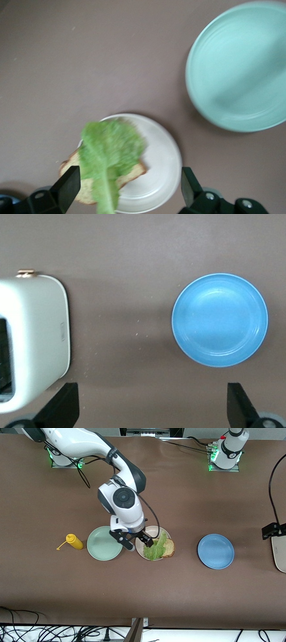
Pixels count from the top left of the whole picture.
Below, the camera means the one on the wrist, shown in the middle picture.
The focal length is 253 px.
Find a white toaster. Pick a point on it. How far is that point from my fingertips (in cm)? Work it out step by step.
Where the fingertips would meet: at (154, 387), depth ≈ 16.4 cm
White toaster: at (18, 335), depth ≈ 39.7 cm
Ahead = object depth - fingertip depth = 39.7 - 16.4 = 23.3 cm
Right of the fingertips ≈ -23.0 cm
Down from the fingertips ≈ 0.6 cm
Straight-line distance = √(ahead² + right² + down²) = √(23.3² + (-23.0)² + 0.6²) = 32.7 cm
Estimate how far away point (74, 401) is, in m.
0.145
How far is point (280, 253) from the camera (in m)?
0.528
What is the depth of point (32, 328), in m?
0.413
